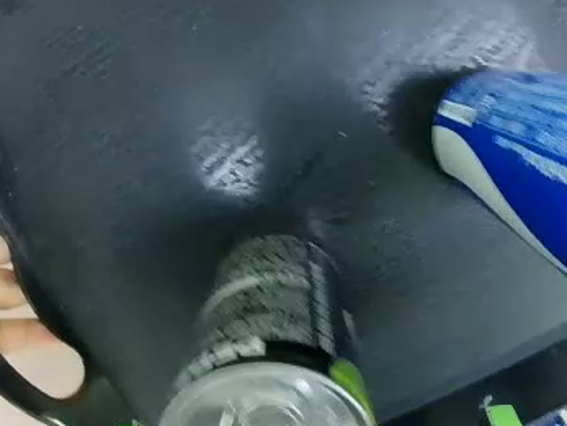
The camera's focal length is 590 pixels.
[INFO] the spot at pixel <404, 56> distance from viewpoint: 25 cm
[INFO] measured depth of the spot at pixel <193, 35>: 25 cm
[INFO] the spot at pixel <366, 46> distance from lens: 25 cm
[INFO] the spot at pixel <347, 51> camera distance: 25 cm
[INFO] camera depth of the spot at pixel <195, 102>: 25 cm
